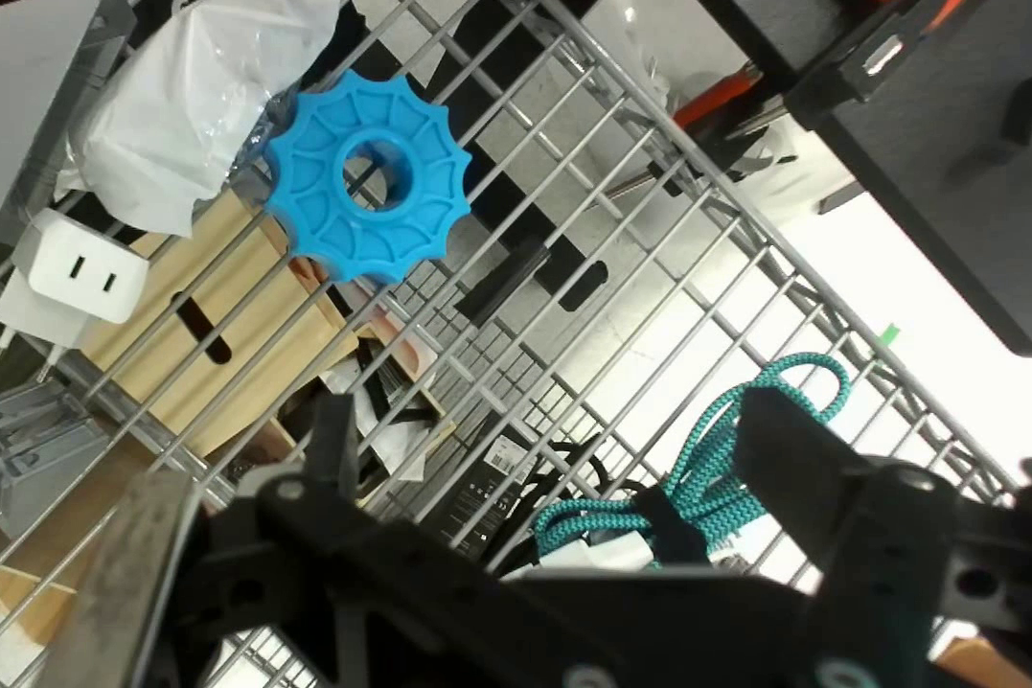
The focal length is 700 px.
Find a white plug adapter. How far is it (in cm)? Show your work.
Location: (88, 270)
Opposite edges: (62, 304), (98, 232)
Span in the image = √((98 − 62)² + (304 − 232)²) = 80 px
Physical span ≈ 3.0 cm
Depth = focal length × physical span / span in the image = 700 × 3.0 / 80 = 26.2 cm
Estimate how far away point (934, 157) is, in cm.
31.8
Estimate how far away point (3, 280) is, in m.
0.290
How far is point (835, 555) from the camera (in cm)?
9.2
